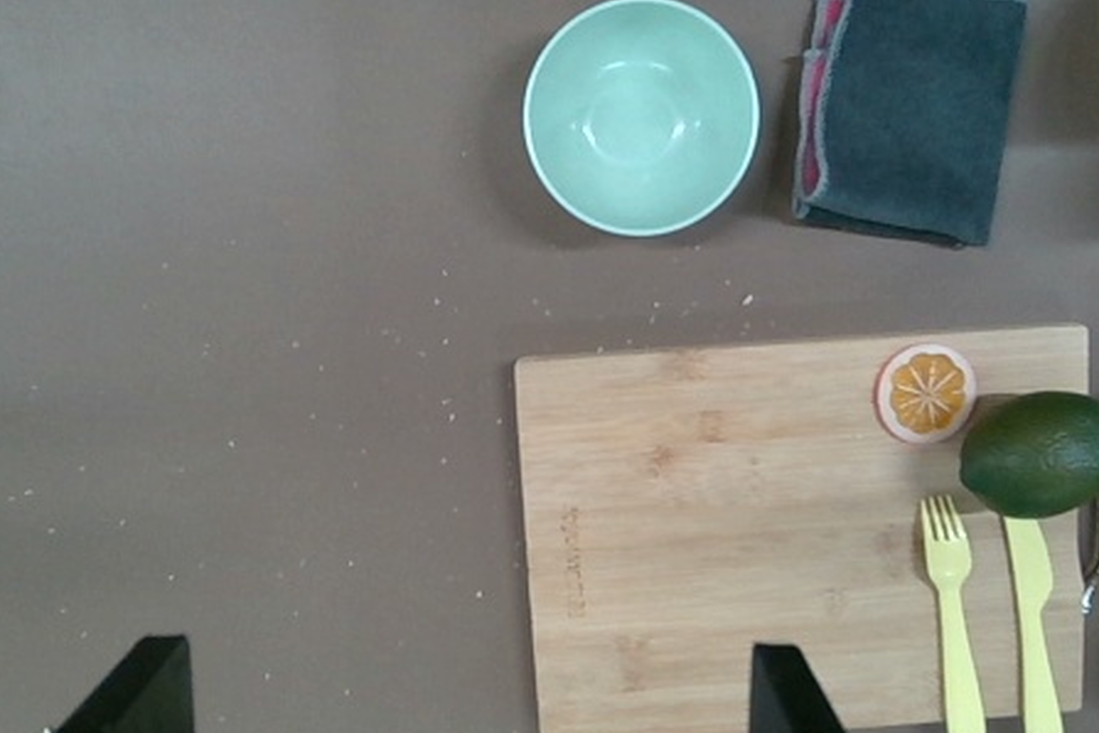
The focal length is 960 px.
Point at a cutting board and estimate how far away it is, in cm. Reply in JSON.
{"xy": [724, 498], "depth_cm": 55.1}
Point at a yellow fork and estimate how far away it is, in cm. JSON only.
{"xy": [947, 554], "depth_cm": 54.6}
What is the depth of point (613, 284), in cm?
55.0
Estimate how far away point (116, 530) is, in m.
0.57
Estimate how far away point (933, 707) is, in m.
0.57
